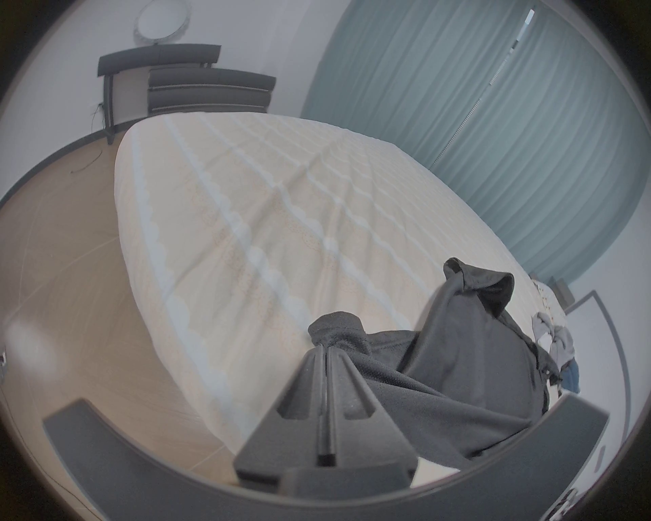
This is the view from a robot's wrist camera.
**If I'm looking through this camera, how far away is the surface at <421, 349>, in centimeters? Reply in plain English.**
That's 12.6 centimeters.

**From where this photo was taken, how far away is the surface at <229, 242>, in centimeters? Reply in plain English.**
Estimated at 13.9 centimeters.

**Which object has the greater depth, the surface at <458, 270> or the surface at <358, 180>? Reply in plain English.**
The surface at <358, 180>, I'd say.

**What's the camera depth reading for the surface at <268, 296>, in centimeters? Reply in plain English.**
Roughly 12.7 centimeters from the viewpoint.

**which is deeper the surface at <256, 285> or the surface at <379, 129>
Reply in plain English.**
The surface at <379, 129> sits farther back.

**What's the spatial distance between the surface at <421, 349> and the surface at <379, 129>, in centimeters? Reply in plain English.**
roughly 182.9 centimeters

